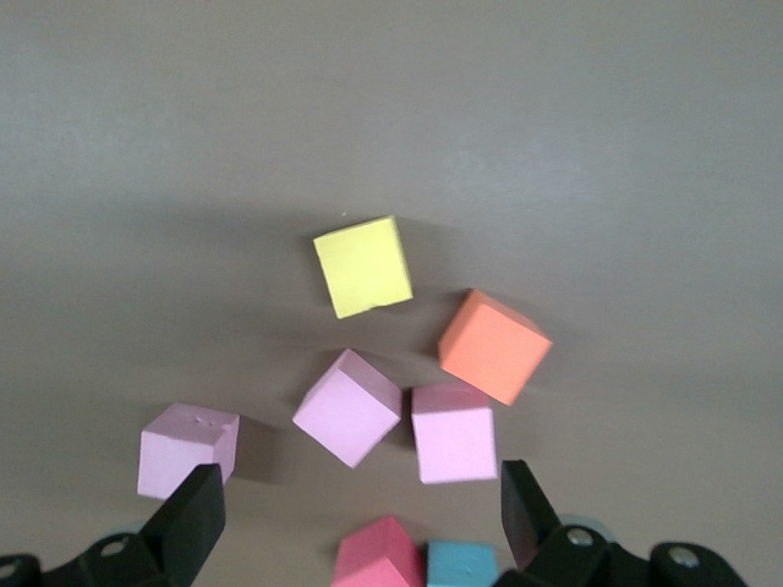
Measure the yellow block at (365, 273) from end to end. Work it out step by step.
Actual size ~ 6.1 cm
Edge pixels: (353, 226), (375, 306)
Size in the image = sqrt((375 - 353)**2 + (306 - 226)**2) = 83 px
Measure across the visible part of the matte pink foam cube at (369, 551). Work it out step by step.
Actual size ~ 7.4 cm
Edge pixels: (339, 551), (417, 551)
Size in the image = 417 - 339 = 78 px
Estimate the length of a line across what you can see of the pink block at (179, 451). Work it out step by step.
Actual size ~ 7.8 cm
Edge pixels: (141, 447), (233, 458)
Size in the image = sqrt((233 - 141)**2 + (458 - 447)**2) = 93 px
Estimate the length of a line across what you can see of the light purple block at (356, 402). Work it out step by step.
Actual size ~ 7.7 cm
Edge pixels: (322, 444), (380, 373)
Size in the image = sqrt((380 - 322)**2 + (444 - 373)**2) = 92 px
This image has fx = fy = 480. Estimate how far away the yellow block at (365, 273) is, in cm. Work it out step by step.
Distance from the camera = focal length * actual size / size in the image = 480 * 6.1 / 83 = 35.3 cm
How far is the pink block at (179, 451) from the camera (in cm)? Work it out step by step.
Distance from the camera = focal length * actual size / size in the image = 480 * 7.8 / 93 = 40.3 cm
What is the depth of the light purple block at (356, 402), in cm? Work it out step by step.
Distance from the camera = focal length * actual size / size in the image = 480 * 7.7 / 92 = 40.2 cm
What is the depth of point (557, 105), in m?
0.370
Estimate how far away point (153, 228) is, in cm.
40.9
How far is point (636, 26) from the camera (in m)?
0.356
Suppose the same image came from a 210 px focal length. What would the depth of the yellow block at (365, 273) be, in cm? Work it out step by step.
Distance from the camera = focal length * actual size / size in the image = 210 * 6.1 / 83 = 15.4 cm
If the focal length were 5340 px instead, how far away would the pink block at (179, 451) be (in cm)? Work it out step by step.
Distance from the camera = focal length * actual size / size in the image = 5340 * 7.8 / 93 = 447.9 cm
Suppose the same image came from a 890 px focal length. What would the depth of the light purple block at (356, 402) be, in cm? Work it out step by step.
Distance from the camera = focal length * actual size / size in the image = 890 * 7.7 / 92 = 74.5 cm
